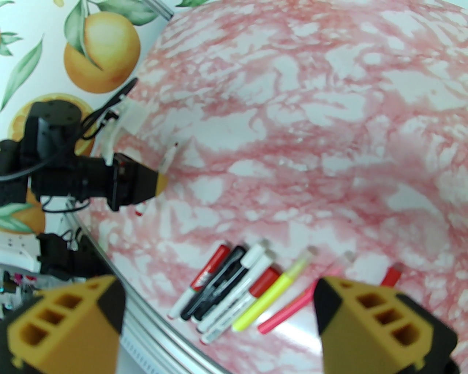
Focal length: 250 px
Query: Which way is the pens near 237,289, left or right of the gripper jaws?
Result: right
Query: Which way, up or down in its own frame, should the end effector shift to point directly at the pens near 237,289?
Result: down
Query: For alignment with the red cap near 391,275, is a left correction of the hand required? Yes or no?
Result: no
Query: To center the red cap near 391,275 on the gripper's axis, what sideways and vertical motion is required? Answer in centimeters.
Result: right 16.7 centimeters, down 8.3 centimeters
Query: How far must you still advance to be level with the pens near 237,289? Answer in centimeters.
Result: 11.7 centimeters
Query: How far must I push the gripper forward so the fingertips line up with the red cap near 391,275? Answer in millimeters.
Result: 54 millimeters
